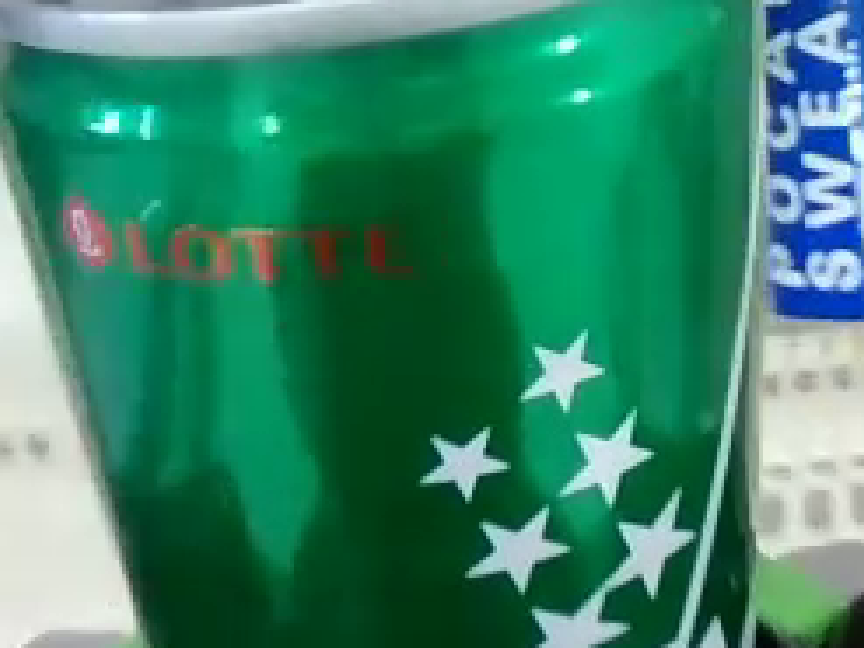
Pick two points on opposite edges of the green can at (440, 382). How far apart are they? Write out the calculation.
Actual size ≈ 5.3 cm
Edge pixels: (83, 418), (748, 352)
Size in pixels = sqrt((748 - 83)^2 + (418 - 352)^2) = 668 px
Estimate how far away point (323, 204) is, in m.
0.080
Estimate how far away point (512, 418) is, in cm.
8.6
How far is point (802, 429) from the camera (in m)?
0.320
